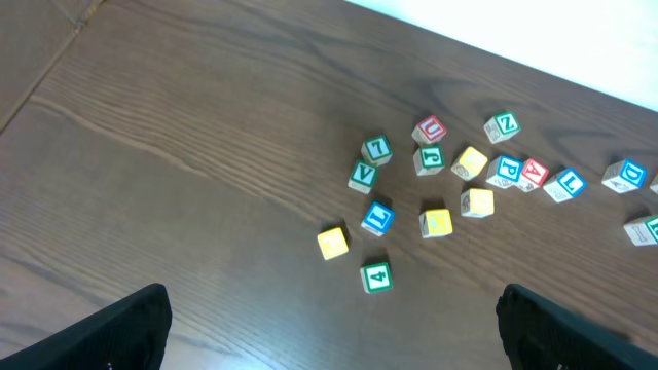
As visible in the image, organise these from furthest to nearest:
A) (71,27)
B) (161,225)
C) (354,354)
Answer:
(71,27) → (161,225) → (354,354)

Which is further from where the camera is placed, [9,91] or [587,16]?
[9,91]

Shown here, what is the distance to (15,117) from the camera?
1.523ft

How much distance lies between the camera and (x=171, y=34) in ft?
1.678

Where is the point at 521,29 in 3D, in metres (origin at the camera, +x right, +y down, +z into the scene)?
(0.270, -0.222, 0.469)

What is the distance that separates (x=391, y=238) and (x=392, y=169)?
96 mm

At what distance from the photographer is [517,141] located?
481 millimetres

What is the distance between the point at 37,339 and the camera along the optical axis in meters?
0.389

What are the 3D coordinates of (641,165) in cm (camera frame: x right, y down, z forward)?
(41.5, -2.6, 44.3)

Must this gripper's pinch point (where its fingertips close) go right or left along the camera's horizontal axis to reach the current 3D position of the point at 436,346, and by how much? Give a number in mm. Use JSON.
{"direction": "right", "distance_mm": 128}

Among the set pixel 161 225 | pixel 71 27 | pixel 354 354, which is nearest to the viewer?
pixel 354 354

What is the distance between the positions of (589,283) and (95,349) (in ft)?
1.757

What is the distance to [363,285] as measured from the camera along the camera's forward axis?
419 millimetres

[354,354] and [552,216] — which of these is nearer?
[354,354]

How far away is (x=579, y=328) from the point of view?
67 mm

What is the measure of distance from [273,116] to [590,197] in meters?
0.459

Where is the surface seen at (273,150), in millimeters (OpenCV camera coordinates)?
(-80, -49, 464)

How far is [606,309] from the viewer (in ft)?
1.379

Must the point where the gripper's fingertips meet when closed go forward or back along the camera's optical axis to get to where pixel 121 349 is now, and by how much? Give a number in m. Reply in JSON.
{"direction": "back", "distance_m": 0.019}

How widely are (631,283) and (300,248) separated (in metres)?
0.434

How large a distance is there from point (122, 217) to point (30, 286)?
13.0 cm

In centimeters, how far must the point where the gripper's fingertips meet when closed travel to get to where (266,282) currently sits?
34.2

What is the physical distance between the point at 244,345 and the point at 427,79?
444mm

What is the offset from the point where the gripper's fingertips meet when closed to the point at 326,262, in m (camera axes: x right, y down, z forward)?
(-0.006, 0.064, 0.330)

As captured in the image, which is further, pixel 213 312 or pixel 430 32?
pixel 430 32

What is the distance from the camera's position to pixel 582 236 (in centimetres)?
44.5

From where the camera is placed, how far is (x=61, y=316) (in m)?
0.397
